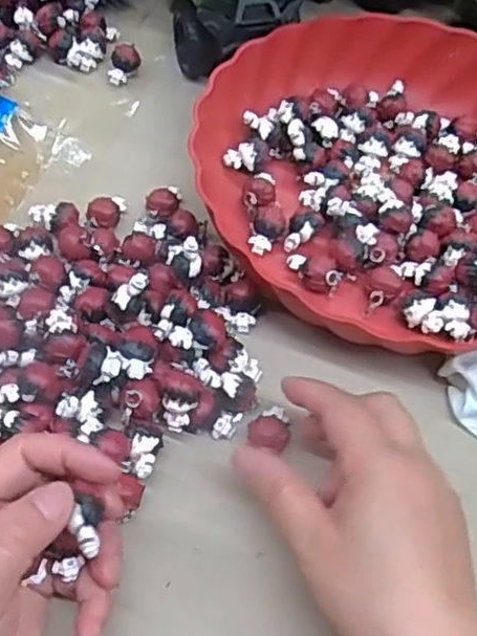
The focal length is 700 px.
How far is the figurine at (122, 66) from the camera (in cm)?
48.8
